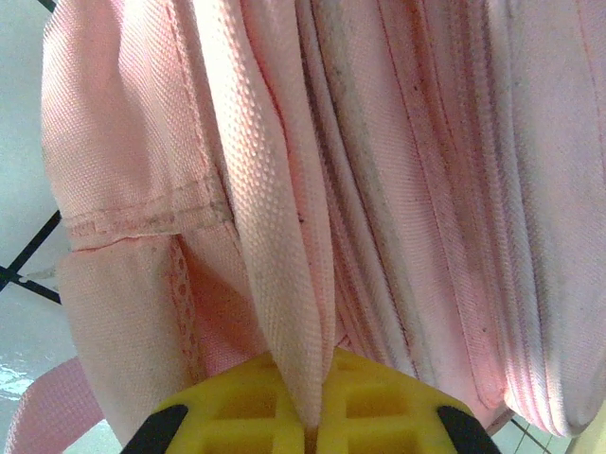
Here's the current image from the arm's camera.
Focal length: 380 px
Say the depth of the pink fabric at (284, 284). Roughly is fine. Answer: 7 cm or so.
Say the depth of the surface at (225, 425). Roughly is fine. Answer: 6 cm or so.
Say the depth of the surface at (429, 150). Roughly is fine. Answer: 10 cm or so.
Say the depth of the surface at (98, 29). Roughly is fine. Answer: 9 cm or so.
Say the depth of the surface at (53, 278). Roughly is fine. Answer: 17 cm or so.
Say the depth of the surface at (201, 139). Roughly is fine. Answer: 8 cm or so.
